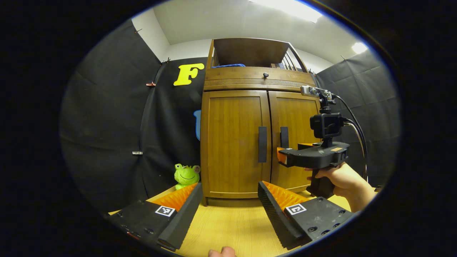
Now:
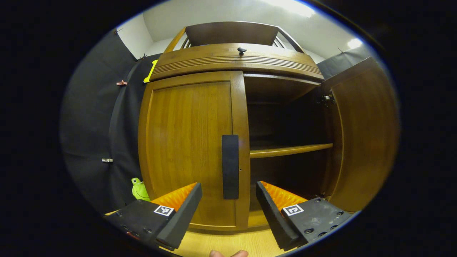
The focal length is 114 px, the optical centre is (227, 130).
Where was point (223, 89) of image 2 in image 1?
[256, 103]
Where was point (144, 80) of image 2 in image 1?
[174, 83]
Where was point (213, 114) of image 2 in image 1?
[252, 116]
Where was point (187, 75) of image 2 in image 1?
[234, 91]
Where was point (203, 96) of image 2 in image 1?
[245, 105]
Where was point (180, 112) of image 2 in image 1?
[232, 115]
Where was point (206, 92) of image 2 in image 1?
[247, 103]
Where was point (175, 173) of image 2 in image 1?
[227, 151]
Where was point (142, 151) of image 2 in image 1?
[203, 138]
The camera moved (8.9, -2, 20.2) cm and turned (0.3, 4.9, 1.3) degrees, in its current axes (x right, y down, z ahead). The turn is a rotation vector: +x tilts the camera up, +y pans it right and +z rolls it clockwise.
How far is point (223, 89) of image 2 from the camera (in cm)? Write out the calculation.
Match in image 1: (256, 103)
Lens distortion: too large to triangulate
Estimated depth ~ 25.5 cm
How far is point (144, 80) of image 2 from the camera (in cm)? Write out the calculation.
Match in image 1: (174, 83)
Lens distortion: too large to triangulate
Estimated depth ~ 64.8 cm
